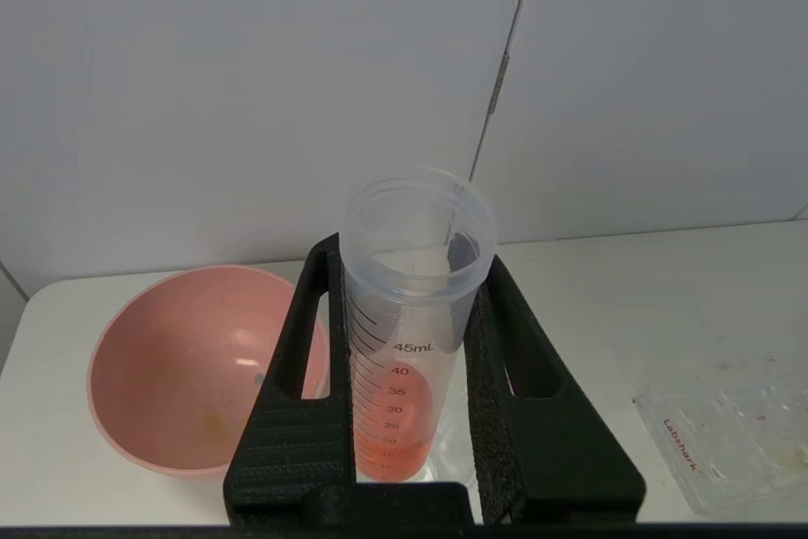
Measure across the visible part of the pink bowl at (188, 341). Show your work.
Actual size ≈ 14.0 cm
Opposite edges: (140, 464), (216, 266)
Size in the image = √((216 − 140)² + (464 − 266)²) = 212 px
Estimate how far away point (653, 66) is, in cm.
35.5
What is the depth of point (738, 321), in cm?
43.9
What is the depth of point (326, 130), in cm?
35.6
